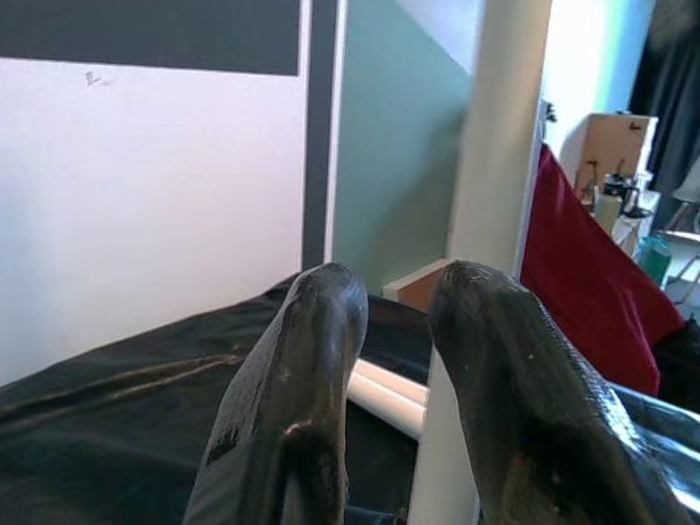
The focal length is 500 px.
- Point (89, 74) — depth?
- 506 mm
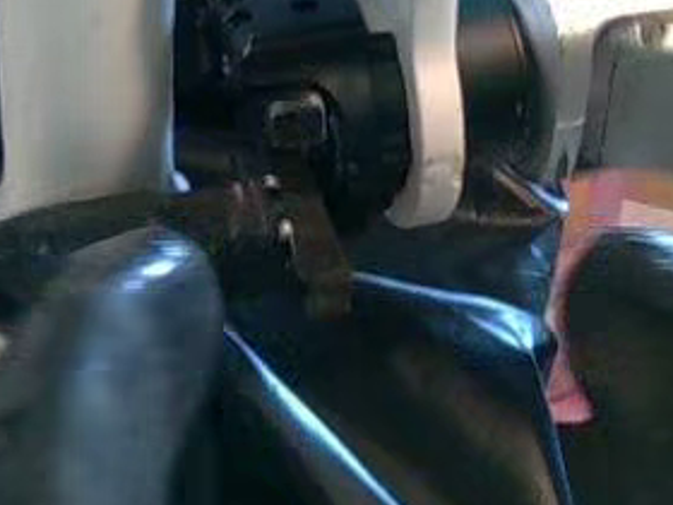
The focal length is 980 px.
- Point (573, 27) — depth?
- 231 mm
